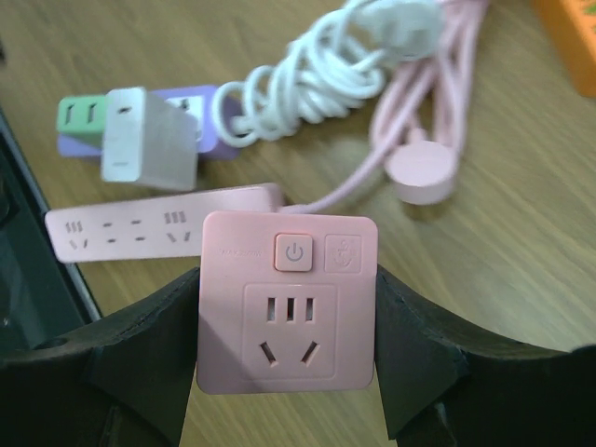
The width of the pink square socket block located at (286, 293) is 5.7 centimeters.
